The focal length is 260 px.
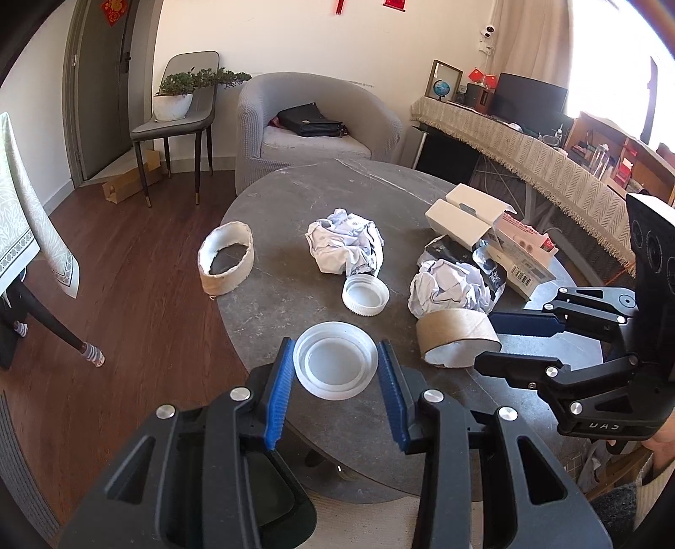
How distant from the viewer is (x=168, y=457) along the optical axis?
4.5 centimetres

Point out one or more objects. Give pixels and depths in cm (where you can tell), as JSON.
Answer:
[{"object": "round grey desk", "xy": [321, 186], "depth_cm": 29.9}, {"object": "clear plastic lid", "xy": [336, 365]}, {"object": "white bottle cap", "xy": [365, 294], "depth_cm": 17.7}]

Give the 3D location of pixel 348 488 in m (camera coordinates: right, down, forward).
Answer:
(0.025, 0.380, 0.361)

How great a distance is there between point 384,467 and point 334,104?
4.928 ft

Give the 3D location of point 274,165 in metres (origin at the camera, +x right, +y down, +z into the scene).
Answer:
(-0.247, -0.467, 0.966)

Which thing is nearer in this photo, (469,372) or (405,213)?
(469,372)

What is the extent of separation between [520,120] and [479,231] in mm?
1578

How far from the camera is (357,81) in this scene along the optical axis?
1.245m

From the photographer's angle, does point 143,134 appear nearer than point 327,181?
No

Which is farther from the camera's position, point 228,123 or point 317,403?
point 228,123

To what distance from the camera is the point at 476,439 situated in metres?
0.061

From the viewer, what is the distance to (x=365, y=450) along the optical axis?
0.346ft

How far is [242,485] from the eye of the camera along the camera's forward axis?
1.68 inches

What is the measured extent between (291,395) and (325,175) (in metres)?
0.288

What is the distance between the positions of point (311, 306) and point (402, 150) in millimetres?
1742

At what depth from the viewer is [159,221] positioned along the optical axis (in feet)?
3.325

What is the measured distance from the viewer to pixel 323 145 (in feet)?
3.224

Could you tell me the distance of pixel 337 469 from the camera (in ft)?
1.245
